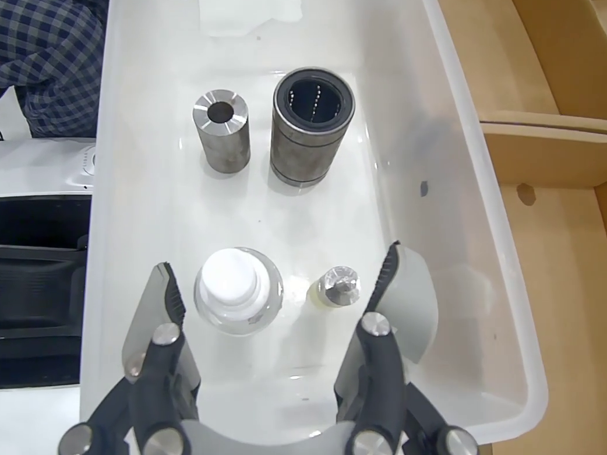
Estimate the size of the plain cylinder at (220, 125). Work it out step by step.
Actual span ~ 6.1 cm
Opposite edges: (218, 89), (224, 173)
Span in the image = sqrt((224 - 218)**2 + (173 - 89)**2) = 84 px
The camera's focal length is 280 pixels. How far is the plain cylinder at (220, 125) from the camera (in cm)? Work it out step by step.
Distance = focal length * actual span / span in the image = 280 * 6.1 / 84 = 20.3 cm
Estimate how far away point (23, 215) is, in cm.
49.9
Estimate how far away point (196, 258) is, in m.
0.22
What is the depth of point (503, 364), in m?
0.13
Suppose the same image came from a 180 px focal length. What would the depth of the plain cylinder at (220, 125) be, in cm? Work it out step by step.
Distance = focal length * actual span / span in the image = 180 * 6.1 / 84 = 13.1 cm
